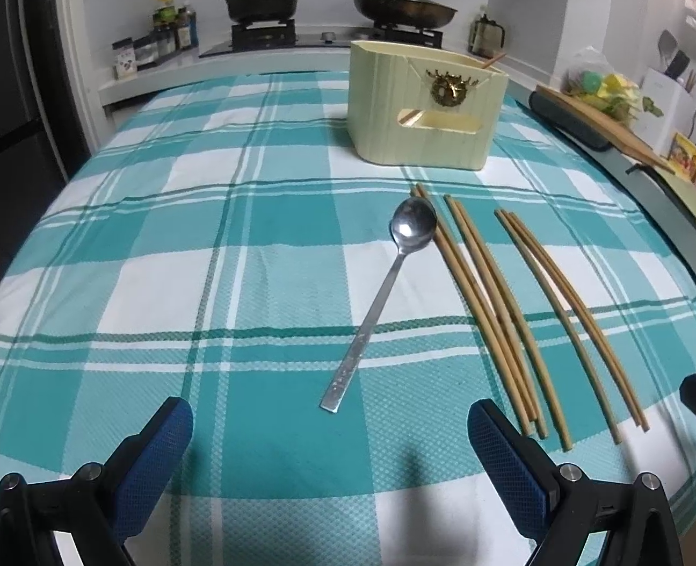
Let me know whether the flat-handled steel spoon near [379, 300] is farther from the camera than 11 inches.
no
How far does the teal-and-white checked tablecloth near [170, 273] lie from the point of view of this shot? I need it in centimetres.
21.7 centimetres
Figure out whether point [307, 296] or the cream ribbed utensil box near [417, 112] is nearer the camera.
point [307, 296]
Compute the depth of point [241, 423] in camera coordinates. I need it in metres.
0.151 metres
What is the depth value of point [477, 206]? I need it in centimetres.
30.4 centimetres
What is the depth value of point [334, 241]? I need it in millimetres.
250 millimetres
